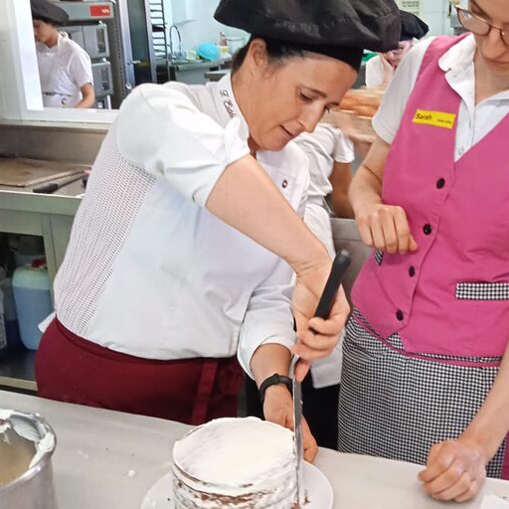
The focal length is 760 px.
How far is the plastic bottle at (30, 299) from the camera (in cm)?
277.0
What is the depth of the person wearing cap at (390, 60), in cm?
279.5
